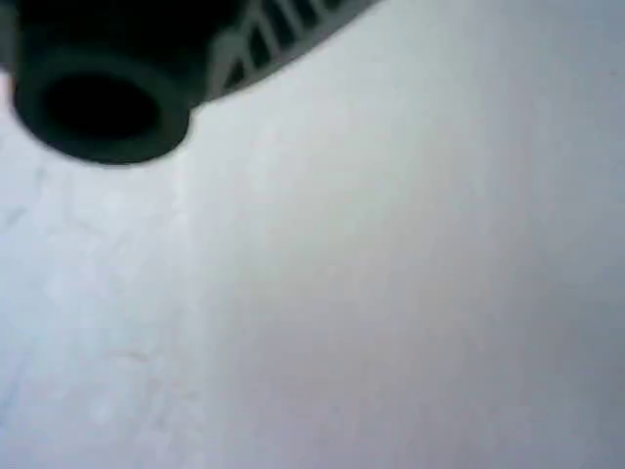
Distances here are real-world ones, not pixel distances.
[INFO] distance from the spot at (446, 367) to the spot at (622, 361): 8.7 cm
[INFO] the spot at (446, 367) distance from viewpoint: 22.4 cm
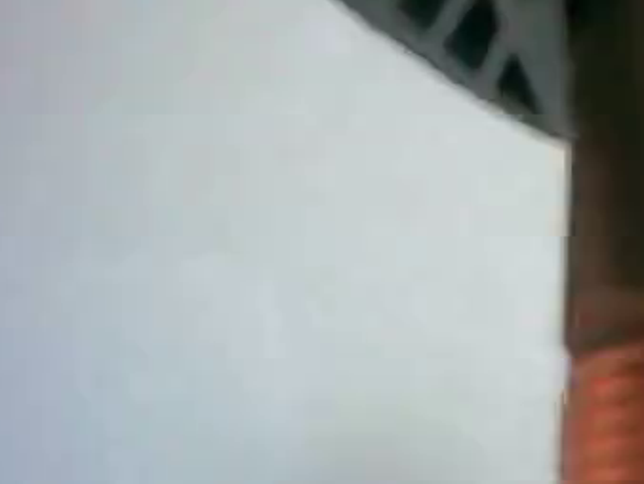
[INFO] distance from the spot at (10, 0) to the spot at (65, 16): 1.0 cm
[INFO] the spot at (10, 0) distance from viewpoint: 16.9 cm
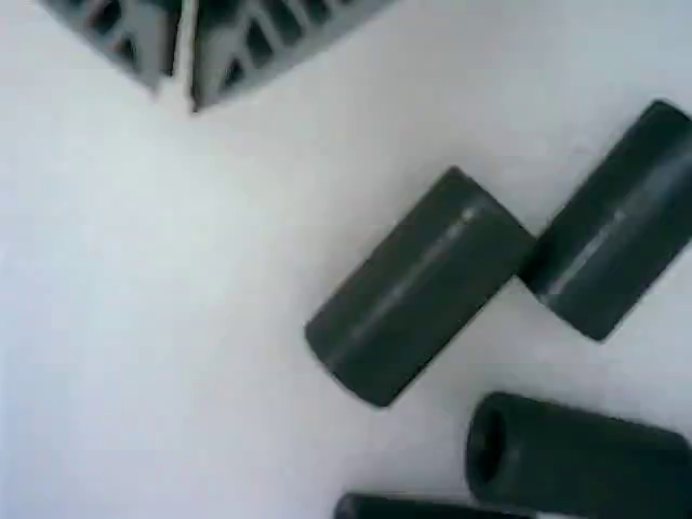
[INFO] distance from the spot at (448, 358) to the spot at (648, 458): 6.1 cm
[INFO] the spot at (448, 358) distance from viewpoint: 16.6 cm
